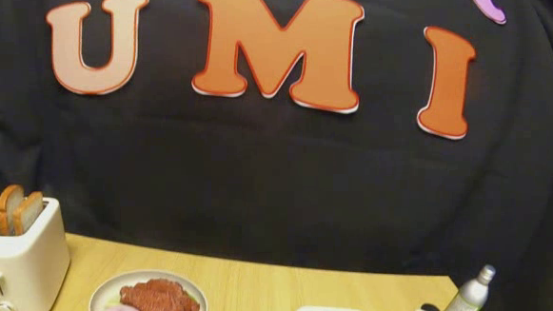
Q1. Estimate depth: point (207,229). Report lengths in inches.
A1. approx. 29.6 inches

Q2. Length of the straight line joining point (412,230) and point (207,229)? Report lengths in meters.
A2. approx. 0.549 meters

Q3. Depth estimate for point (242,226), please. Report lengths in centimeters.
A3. approx. 74.9 centimeters

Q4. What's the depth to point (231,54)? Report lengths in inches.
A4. approx. 25.6 inches

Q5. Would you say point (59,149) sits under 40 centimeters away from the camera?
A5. no

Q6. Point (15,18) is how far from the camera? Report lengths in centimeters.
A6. approx. 58.8 centimeters

